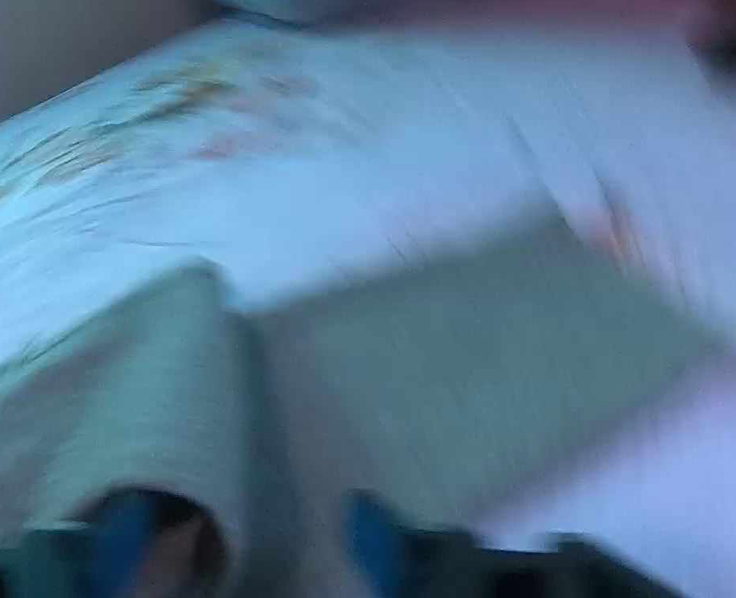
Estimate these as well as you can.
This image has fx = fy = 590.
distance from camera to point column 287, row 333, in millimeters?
273mm.
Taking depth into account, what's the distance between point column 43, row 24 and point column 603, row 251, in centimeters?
170.1cm.
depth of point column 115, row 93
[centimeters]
88.7cm.
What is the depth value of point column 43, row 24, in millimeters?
1393mm.
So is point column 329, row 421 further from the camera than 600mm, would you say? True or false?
False.
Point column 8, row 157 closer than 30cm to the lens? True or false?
False.
